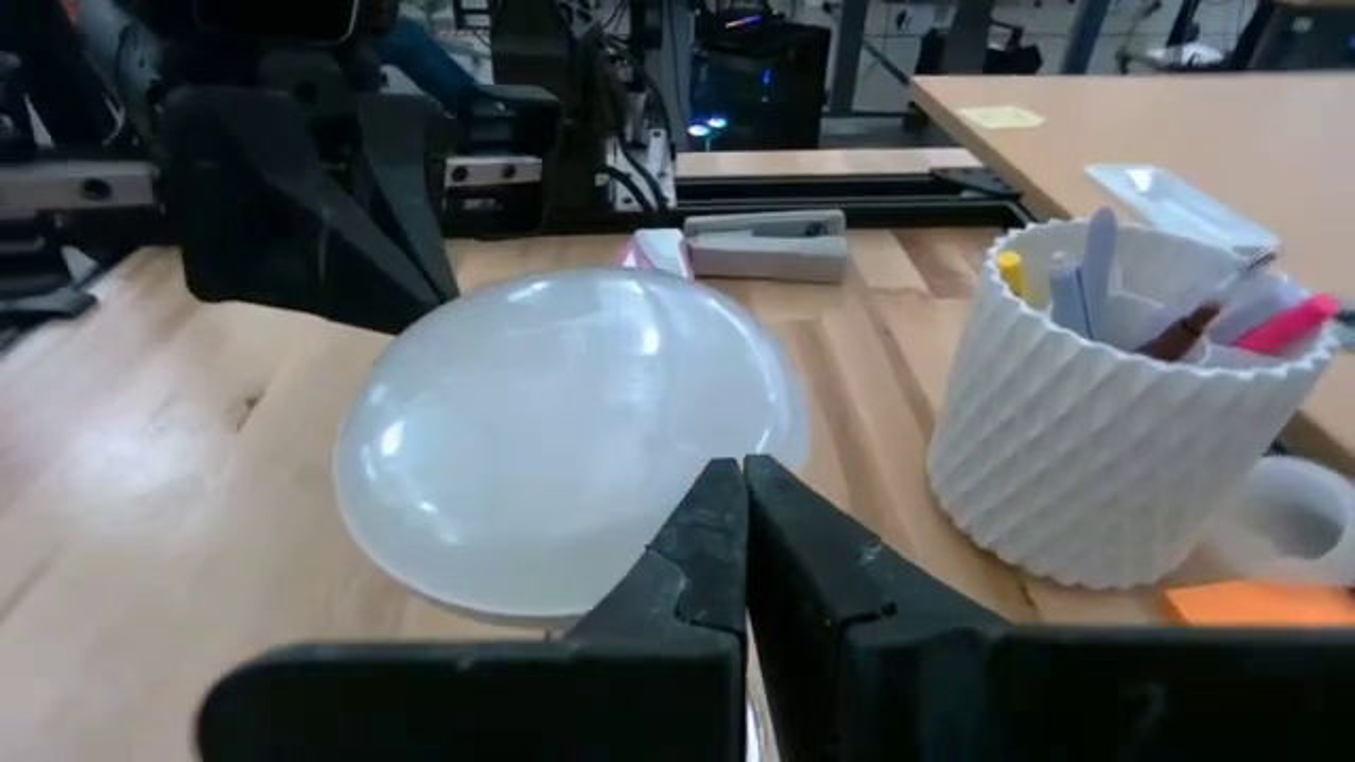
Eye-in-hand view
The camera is 25.5 centimetres above the table.
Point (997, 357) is 9.8 centimetres above the table.
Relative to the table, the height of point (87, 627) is 0.0 centimetres.
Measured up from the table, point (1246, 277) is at 12.8 centimetres.
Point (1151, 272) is 11.2 centimetres above the table.
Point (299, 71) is 20.7 centimetres above the table.
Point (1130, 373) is 11.7 centimetres above the table.
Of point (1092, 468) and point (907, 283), point (1092, 468) is higher.
